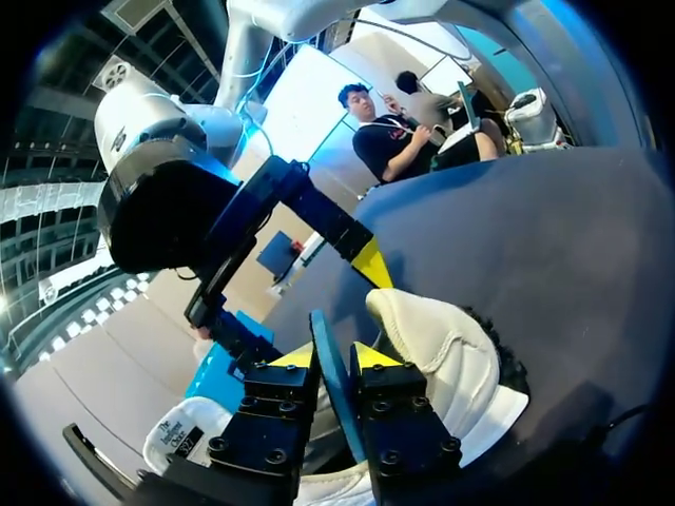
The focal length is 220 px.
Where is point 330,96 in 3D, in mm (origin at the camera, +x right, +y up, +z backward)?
(-37, 1211, -1353)

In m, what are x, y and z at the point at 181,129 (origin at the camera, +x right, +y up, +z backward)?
(-0.120, 0.100, -0.121)

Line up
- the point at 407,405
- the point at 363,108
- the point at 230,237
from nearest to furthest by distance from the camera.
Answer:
1. the point at 407,405
2. the point at 230,237
3. the point at 363,108

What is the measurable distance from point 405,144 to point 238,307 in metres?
2.482

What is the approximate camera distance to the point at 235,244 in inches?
5.07

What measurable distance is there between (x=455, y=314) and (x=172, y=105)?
260mm

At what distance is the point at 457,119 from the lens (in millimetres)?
1395

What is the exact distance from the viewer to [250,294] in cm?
252.0

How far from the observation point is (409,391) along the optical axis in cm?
6.7

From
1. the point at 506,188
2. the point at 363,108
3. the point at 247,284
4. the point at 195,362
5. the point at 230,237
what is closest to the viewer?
the point at 230,237

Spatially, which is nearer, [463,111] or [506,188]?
[506,188]

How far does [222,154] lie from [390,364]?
291 mm

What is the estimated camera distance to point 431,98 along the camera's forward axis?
54.65 inches

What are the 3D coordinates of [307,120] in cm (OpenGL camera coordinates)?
(-22.7, 110.9, -154.6)

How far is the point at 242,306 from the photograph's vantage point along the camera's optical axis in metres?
2.544

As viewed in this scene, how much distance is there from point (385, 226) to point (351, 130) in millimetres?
1527

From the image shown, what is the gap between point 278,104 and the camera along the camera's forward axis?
4.850ft

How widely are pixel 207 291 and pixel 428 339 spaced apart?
14.0cm

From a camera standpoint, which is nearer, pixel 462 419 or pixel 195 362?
pixel 462 419

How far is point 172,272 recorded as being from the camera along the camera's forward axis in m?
2.113

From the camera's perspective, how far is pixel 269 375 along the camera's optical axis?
0.073m

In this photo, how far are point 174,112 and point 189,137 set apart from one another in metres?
0.030

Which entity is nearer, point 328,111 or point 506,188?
point 506,188
